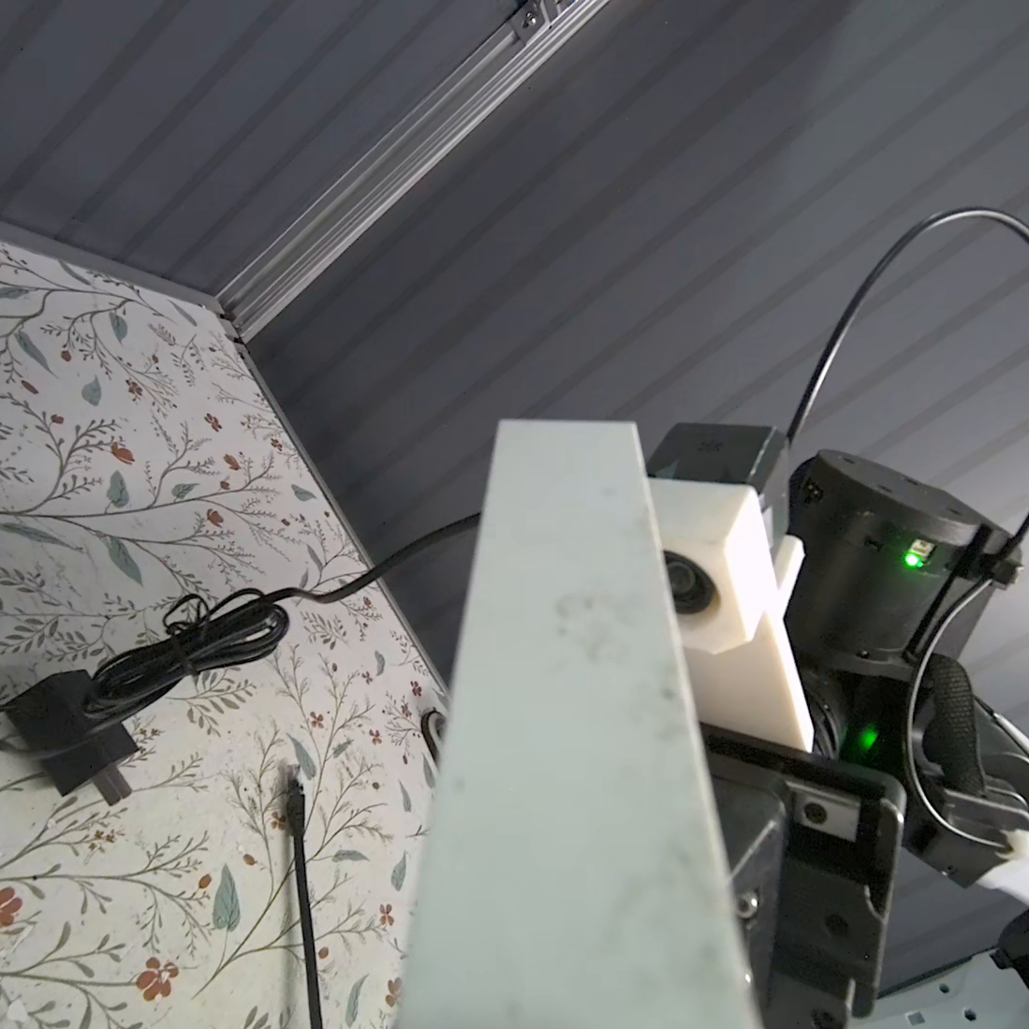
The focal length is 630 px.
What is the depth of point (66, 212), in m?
0.52
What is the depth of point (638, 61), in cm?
62.3
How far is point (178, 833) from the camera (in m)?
0.35
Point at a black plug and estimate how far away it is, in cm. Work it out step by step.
Position in the image: (79, 751)
Edge pixels: (37, 682), (118, 800)
Apparent size = √((118 − 37)² + (800 − 682)²) = 143 px
Real size ≈ 7.0 cm
Distance from the camera = focal length × real size ÷ apparent size = 630 × 7.0 ÷ 143 = 30.8 cm
